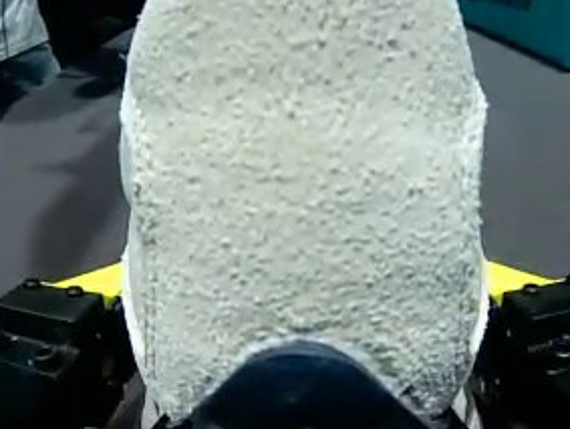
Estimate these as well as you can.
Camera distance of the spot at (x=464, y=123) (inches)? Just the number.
2.5
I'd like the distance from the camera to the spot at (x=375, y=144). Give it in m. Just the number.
0.062
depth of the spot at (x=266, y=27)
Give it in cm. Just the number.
5.9
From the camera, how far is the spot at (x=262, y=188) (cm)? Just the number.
6.3
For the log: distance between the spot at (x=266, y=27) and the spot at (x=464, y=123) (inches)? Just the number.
1.4
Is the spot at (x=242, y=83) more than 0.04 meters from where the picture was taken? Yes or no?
yes
